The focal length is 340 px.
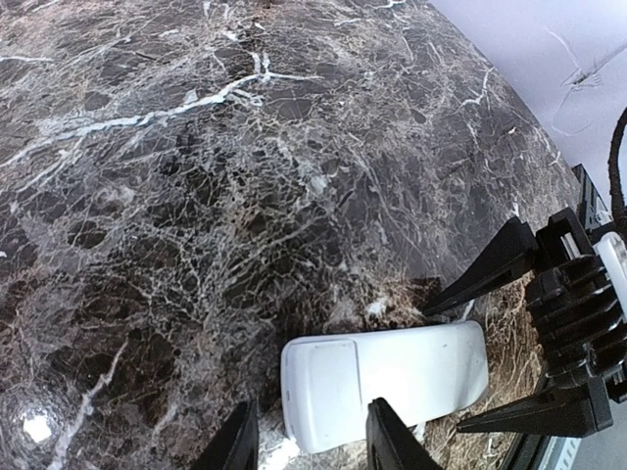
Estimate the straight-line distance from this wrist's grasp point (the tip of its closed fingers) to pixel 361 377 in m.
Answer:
0.06

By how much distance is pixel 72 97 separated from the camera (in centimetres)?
15.6

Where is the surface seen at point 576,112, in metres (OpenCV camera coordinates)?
(0.458, -0.210, 0.412)

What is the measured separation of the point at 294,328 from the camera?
0.16 m

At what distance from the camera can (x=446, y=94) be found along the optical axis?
0.31 metres

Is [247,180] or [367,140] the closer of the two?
[247,180]

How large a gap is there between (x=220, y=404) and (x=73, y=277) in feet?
0.30

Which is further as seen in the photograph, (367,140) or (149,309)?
(367,140)

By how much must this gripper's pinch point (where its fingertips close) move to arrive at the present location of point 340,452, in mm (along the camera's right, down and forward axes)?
(16, 58, 56)

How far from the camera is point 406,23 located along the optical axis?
341 millimetres

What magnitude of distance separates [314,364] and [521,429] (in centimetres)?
11.4

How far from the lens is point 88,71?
16.5 centimetres

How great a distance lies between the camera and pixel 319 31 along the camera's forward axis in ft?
0.86

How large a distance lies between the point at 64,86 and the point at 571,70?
64.3 cm

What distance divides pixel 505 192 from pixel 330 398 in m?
0.26

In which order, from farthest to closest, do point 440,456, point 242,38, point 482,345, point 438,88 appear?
point 438,88, point 242,38, point 482,345, point 440,456

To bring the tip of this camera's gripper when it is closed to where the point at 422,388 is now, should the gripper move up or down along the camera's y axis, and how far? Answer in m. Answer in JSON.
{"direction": "down", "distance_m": 0.027}

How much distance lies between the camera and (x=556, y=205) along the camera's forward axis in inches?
13.37

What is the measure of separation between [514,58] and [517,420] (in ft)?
1.75

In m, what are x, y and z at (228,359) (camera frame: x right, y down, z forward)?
(-0.036, 0.057, 0.147)

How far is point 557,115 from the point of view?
436 mm

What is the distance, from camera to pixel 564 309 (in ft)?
0.39

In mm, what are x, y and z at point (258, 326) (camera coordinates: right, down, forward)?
(-23, 43, 158)

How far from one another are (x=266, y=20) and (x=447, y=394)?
0.30 m

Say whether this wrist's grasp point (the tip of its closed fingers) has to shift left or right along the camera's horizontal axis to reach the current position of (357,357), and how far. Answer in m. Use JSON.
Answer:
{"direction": "right", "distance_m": 0.022}

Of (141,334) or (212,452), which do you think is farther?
(141,334)

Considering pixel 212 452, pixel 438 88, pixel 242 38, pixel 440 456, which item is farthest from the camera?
pixel 438 88
